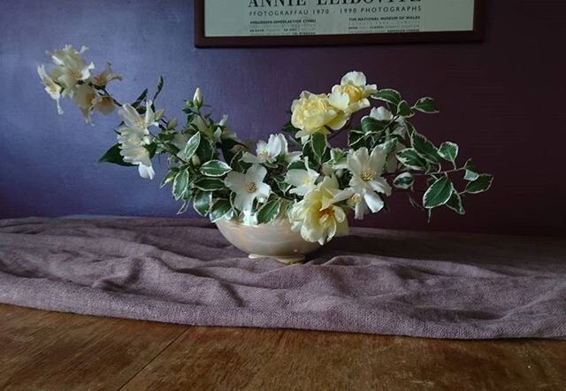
Input: What's the range from the camera to the green leaf at pixel (114, 157)? In centimeters, please. Leave out the unit.
Output: 111.2
Input: What's the range from the camera to the flower arrangement? In centimeters, please. Leave out the unit.
Output: 107.9
Input: What's the range from the camera to the bowl foot? In centimeters, please. Leave out the unit.
Output: 115.7
